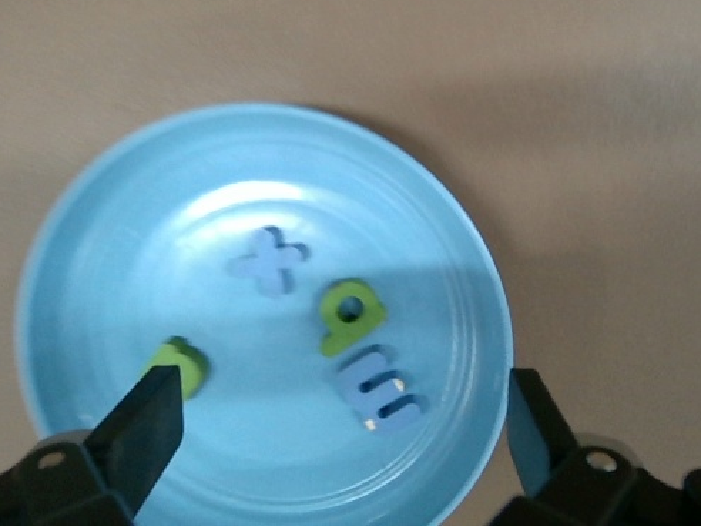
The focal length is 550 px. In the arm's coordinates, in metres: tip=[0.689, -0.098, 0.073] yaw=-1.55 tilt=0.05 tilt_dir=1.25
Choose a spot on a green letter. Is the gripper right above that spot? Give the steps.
Green letter: at (348, 315)
Going straight down, the gripper lands at: (361, 329)
Gap right in the picture ≈ -0.007 m
Gap up in the picture ≈ 0.003 m
Picture right, in the arm's axes = (cos(yaw), sin(yaw)) = (cos(-1.55), sin(-1.55)) = (0.021, -1.000)
Picture up, in the arm's axes = (-sin(yaw), cos(yaw)) = (1.000, 0.021)
Move = gap right × picture right + gap up × picture up = -0.007 × (0.021, -1.000) + 0.003 × (1.000, 0.021) = (0.003, 0.007) m
Goal = tip + move = (0.689, -0.098) + (0.003, 0.007) = (0.692, -0.091) m
Distance to move = √(0.003² + 0.007²) = 0.008 m
Lined up (within 0.02 m)? 0.008 < 0.02, so yes
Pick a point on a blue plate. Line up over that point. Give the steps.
Blue plate: at (77, 255)
Going straight down, the gripper lands at: (361, 329)
Gap right in the picture ≈ -0.118 m
Gap up in the picture ≈ 0.032 m
Picture right, in the arm's axes = (cos(yaw), sin(yaw)) = (cos(-1.55), sin(-1.55)) = (0.021, -1.000)
Picture up, in the arm's axes = (-sin(yaw), cos(yaw)) = (1.000, 0.021)
Move = gap right × picture right + gap up × picture up = -0.118 × (0.021, -1.000) + 0.032 × (1.000, 0.021) = (0.030, 0.119) m
Goal = tip + move = (0.689, -0.098) + (0.030, 0.119) = (0.719, 0.021) m
Distance to move = √(0.030² + 0.119²) = 0.123 m
Lined up before moving (within 0.02 m)? 0.123 ≥ 0.02, so no
